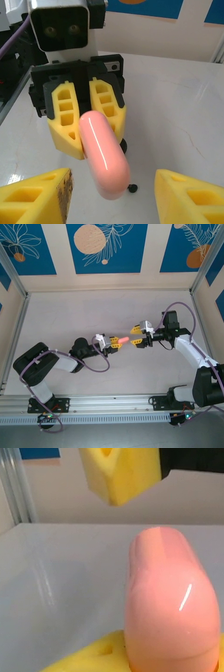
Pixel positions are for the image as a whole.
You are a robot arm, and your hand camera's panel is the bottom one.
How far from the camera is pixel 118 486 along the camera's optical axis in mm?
126

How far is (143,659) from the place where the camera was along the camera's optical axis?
0.071 meters

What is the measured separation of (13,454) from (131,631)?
76.1 cm

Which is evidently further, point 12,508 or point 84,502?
point 12,508

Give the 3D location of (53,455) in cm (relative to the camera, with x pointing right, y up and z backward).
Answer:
(-12.1, 22.3, -73.3)

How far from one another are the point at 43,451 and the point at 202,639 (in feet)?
2.412

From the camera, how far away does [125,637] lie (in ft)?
0.246

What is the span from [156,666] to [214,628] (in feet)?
0.046

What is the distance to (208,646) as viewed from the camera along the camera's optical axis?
2.70 inches

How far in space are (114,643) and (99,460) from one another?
68 mm

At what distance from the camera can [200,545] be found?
53.5cm

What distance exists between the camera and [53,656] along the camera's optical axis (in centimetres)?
37.9

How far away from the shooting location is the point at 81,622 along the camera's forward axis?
0.421m

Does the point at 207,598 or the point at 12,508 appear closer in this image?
the point at 207,598

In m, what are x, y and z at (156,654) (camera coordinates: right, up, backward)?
(0.009, -0.018, -0.068)

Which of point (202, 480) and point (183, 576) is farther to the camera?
point (202, 480)

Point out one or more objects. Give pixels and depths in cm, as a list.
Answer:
- case [170, 598]: 6.8 cm

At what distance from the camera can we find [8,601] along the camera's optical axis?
496mm
